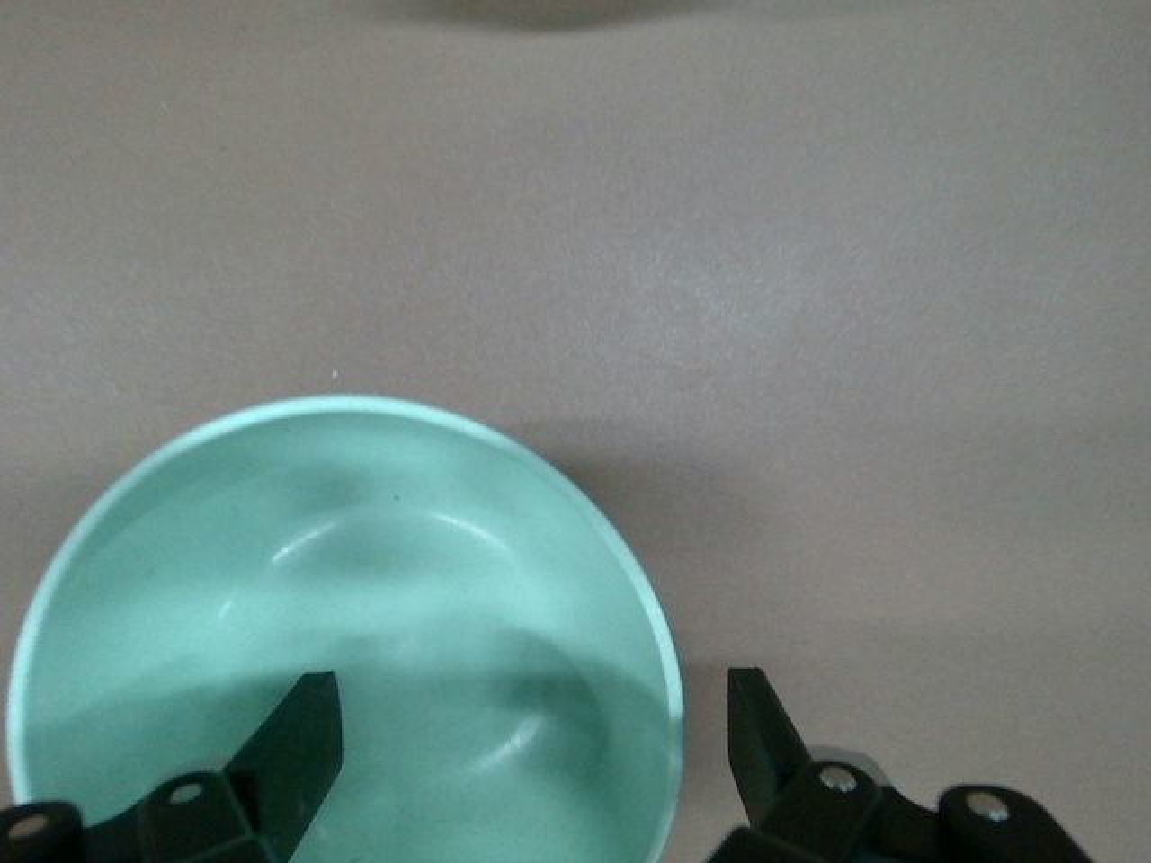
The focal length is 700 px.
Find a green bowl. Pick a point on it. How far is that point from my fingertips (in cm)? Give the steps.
Where the fingertips would meet: pixel (534, 687), depth ≈ 16.4 cm
Green bowl: pixel (378, 540), depth ≈ 17.7 cm
Ahead = object depth − fingertip depth = 17.7 − 16.4 = 1.3 cm
Right of the fingertips ≈ -4.1 cm
Down from the fingertips ≈ -3.3 cm
Straight-line distance = √(ahead² + right² + down²) = √(1.3² + (-4.1)² + (-3.3)²) = 5.4 cm
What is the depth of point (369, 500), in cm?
17.3
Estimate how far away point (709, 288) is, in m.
0.183
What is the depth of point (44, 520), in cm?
18.2
